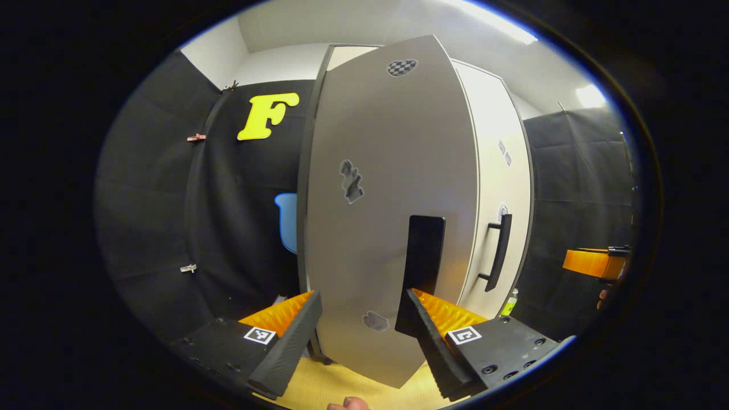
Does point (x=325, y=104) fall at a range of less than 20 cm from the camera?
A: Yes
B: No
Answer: B
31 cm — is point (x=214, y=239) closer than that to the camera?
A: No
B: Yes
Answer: A
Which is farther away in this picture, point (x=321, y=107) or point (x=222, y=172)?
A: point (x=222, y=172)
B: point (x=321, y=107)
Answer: A
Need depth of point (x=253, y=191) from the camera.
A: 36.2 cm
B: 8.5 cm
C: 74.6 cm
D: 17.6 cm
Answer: C
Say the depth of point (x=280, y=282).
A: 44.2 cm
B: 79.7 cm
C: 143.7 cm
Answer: B
